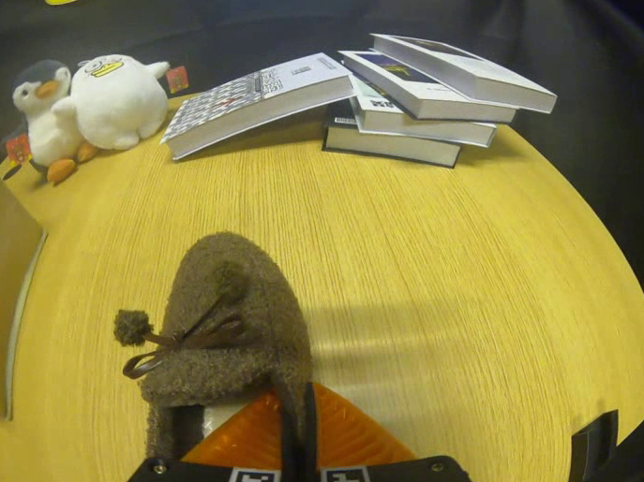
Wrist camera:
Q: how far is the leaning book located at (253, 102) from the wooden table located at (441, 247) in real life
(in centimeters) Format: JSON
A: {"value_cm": 26.7}
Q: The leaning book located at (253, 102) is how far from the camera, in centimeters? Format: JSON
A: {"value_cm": 30.6}
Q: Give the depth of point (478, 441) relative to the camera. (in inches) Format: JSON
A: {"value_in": 5.9}
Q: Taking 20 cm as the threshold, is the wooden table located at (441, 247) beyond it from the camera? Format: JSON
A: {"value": true}
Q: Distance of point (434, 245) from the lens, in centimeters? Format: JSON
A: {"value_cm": 25.9}
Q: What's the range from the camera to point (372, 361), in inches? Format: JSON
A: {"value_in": 7.6}
